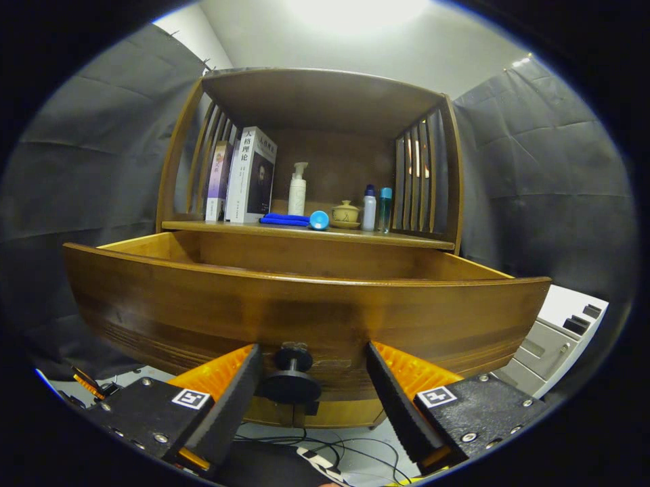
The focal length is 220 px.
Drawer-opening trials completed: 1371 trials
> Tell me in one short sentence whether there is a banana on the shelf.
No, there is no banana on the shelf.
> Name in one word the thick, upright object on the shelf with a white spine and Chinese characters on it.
Book
> Which of these is closer to the viewer: the spot @ (306, 308) or the round black drawer knob @ (290, 379)?
the round black drawer knob
> I want to know how far the round black drawer knob @ (290, 379) is from the spot at (193, 381).
~5.7 cm
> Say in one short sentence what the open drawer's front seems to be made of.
The drawer front seems to be made of wood.
> The spot @ (306, 308) and the spot at (415, 197): distance?
~50.9 cm
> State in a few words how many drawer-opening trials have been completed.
1371 trials
